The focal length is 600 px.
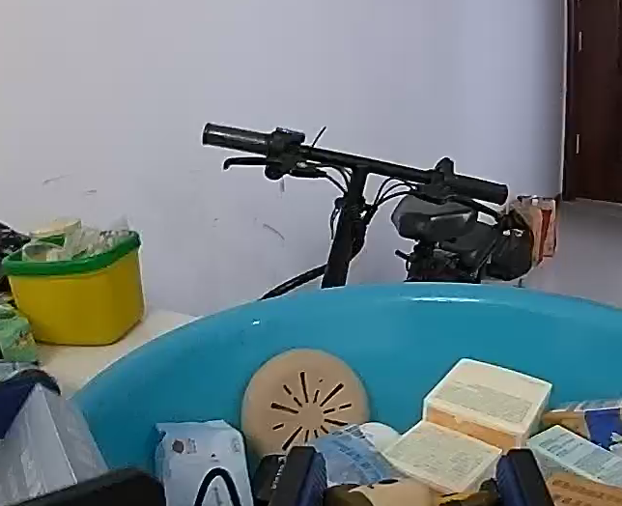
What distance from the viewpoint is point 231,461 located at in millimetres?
282

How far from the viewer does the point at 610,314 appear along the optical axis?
0.315 m

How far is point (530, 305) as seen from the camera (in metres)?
0.346

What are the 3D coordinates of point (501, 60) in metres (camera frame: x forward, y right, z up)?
(2.527, 0.844, 0.902)

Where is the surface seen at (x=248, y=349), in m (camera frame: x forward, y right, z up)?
(0.351, -0.038, -0.057)

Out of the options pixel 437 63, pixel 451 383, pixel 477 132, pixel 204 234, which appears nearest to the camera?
pixel 451 383

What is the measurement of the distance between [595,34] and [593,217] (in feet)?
4.110

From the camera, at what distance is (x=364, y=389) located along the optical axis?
0.360m

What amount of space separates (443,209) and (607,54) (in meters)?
2.937

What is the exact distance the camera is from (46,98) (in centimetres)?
84.9

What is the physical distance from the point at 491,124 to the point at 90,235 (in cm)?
227.0

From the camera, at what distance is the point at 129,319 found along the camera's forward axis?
0.573 m

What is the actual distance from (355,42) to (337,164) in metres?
0.770

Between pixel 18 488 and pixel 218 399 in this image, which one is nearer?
pixel 18 488

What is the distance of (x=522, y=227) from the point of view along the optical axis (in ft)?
8.703

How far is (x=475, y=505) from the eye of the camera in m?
0.103

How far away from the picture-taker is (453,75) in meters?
2.099

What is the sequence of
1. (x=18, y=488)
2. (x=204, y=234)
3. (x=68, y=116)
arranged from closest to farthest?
(x=18, y=488), (x=68, y=116), (x=204, y=234)

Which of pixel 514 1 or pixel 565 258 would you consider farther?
pixel 565 258

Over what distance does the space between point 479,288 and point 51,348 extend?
1.369 ft

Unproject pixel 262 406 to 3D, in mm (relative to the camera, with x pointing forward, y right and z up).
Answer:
(334, -29, -87)

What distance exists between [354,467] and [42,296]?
39.5cm

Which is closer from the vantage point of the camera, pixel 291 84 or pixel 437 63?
pixel 291 84
